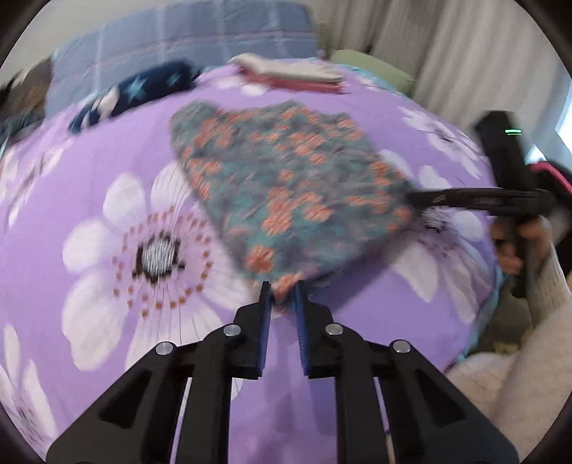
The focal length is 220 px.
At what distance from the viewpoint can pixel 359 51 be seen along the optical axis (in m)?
1.01

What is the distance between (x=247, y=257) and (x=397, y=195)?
164mm

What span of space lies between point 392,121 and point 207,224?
40.5 cm

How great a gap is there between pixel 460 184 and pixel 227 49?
1104 mm

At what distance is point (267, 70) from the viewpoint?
0.38 metres

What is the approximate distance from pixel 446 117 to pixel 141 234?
1.38 metres

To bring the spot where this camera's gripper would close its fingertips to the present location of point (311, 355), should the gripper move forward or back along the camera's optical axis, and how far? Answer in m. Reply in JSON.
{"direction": "back", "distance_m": 0.062}

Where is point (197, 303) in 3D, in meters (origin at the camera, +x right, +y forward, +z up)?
(-0.063, 0.148, -0.052)

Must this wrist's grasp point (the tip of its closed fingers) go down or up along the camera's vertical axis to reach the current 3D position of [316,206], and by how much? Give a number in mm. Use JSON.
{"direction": "up", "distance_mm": 56}

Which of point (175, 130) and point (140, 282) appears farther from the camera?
point (175, 130)

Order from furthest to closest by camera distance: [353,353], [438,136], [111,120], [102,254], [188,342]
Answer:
[438,136], [111,120], [102,254], [188,342], [353,353]

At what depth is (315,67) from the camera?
0.48m

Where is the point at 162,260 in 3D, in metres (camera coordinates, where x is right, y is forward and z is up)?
(-0.101, 0.163, -0.023)

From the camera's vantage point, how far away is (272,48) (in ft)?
2.81

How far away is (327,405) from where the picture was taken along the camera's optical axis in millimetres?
116

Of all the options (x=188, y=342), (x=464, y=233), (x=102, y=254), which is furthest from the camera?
(x=464, y=233)

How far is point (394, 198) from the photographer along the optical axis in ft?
0.66

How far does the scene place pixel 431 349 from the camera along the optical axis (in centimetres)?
14.5

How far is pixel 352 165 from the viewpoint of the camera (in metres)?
0.23

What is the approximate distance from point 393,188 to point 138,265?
0.836 ft

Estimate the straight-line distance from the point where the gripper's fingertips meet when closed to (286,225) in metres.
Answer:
0.05

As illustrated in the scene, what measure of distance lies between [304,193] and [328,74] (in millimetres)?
452

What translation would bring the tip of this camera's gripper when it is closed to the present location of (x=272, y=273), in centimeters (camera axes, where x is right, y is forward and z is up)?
(-0.6, 0.5, 1.0)

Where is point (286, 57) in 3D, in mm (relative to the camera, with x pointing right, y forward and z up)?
(18, 902, 938)

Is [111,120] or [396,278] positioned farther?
[111,120]

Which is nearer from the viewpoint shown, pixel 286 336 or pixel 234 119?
pixel 286 336

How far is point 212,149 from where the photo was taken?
23.6 centimetres
